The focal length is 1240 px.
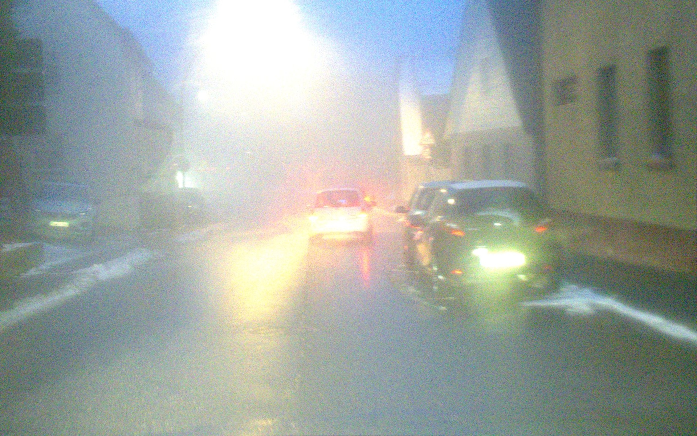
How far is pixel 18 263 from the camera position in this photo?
860 inches

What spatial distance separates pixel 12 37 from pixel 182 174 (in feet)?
83.1

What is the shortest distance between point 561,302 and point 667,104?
12.7 feet

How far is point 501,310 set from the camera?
15656mm

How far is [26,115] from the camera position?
21.7 meters

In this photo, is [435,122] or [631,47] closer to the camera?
[631,47]

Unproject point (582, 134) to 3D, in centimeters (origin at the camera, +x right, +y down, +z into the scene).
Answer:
(419, -139, 2205)

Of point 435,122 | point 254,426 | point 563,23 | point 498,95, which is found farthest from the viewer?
point 435,122

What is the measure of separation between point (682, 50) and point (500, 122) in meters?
16.7

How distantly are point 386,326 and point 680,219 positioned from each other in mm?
5062

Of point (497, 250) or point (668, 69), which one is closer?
point (497, 250)

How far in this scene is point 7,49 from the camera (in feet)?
65.2

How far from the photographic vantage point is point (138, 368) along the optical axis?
36.2ft

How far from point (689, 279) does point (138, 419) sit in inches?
355

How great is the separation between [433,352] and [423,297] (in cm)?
501

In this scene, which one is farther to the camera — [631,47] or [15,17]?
[15,17]

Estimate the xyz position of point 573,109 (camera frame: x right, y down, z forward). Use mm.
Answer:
(4154, -1889, 22785)

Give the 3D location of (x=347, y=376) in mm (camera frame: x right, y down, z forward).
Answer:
(12, 1294, 9962)

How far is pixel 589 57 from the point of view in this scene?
21189 mm

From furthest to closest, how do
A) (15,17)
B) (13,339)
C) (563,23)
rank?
(563,23) > (15,17) > (13,339)

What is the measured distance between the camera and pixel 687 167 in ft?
52.9

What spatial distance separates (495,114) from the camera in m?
33.4

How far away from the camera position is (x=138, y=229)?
41997 millimetres
